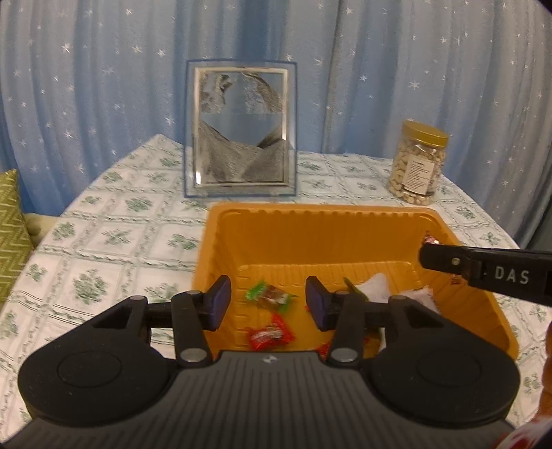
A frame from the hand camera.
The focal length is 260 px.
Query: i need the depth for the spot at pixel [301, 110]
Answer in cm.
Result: About 56.9 cm
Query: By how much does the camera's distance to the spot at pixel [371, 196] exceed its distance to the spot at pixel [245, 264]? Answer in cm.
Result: About 16.1 cm
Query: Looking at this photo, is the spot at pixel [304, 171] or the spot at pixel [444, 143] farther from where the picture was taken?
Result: The spot at pixel [304, 171]
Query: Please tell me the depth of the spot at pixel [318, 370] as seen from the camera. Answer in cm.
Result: About 5.4 cm
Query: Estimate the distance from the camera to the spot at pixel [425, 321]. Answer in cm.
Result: About 7.5 cm
